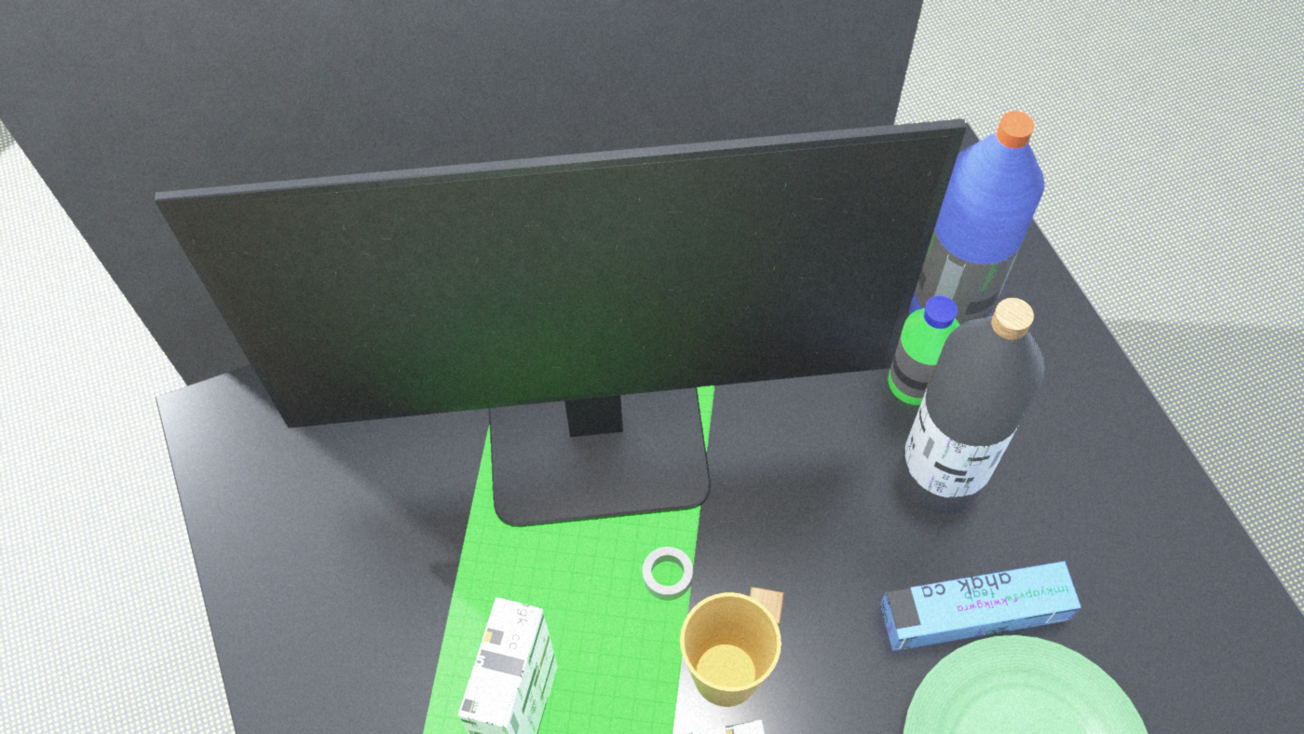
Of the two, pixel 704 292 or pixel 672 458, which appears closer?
pixel 704 292

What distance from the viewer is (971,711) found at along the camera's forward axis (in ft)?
3.828

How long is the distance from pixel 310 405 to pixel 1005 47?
178.5 cm

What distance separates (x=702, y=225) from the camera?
98.1 centimetres

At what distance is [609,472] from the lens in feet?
4.197

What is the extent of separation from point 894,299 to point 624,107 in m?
0.514

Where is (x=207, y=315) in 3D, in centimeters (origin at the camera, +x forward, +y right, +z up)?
(150.8, -53.2, 6.2)

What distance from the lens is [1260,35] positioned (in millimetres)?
2484

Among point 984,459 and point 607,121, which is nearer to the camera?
point 984,459

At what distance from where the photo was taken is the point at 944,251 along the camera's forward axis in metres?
1.241

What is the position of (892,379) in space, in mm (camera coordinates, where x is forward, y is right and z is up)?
(1322, 252, -13)

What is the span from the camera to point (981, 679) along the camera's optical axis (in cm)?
117.6

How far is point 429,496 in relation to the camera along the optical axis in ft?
4.207

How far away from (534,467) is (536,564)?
102 millimetres

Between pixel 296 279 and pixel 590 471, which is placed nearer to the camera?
pixel 296 279

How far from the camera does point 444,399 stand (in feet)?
3.869

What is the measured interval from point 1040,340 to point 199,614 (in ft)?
4.310
